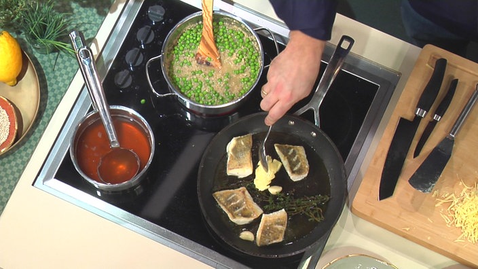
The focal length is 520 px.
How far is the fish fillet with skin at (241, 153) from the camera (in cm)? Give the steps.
Edge pixels: (240, 135), (240, 178)
Real size: about 12.5 cm
Size in the image = 178 - 135 = 43 px
Depth = focal length * real size / size in the image = 520 * 12.5 / 43 = 151.2 cm
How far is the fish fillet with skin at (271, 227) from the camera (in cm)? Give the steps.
Edge pixels: (284, 209), (257, 245)
Real size: about 12.9 cm
Size in the image = sqrt((284 - 257)^2 + (245 - 209)^2) = 45 px
Depth = focal length * real size / size in the image = 520 * 12.9 / 45 = 149.1 cm
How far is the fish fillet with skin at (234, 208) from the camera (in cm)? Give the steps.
Edge pixels: (222, 190), (248, 223)
Real size: about 12.2 cm
Size in the image = sqrt((248 - 222)^2 + (223 - 190)^2) = 42 px
Depth = focal length * real size / size in the image = 520 * 12.2 / 42 = 151.0 cm
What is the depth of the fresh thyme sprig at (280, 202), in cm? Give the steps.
Edge pixels: (244, 186), (328, 201)
Real size: about 25.2 cm
Size in the image = sqrt((328 - 244)^2 + (201 - 186)^2) = 85 px
Depth = focal length * real size / size in the image = 520 * 25.2 / 85 = 154.2 cm
